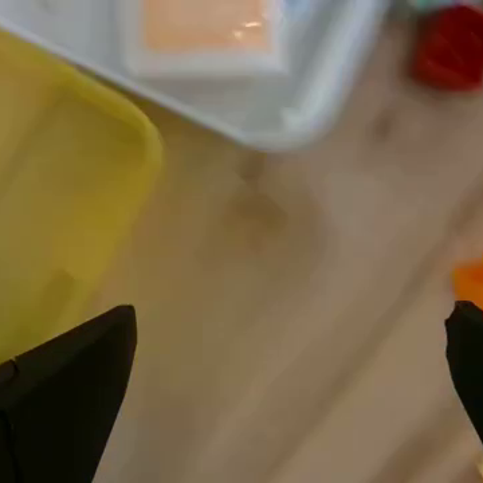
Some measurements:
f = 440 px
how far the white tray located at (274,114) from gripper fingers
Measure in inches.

about 5.6 inches

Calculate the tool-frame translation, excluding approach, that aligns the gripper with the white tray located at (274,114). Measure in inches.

right by 0.1 inches, then up by 1.7 inches

